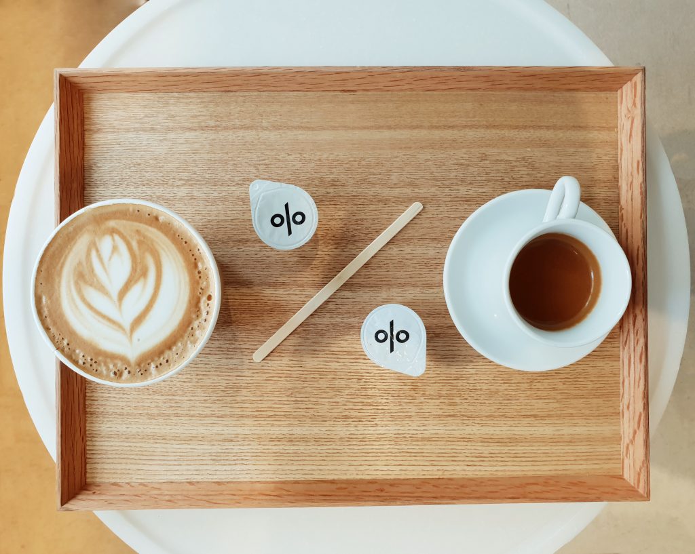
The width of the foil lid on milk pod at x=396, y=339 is 4.0 cm.
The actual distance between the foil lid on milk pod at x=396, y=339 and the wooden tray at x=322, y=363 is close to 5.0 cm.
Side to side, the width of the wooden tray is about 37.3 cm.
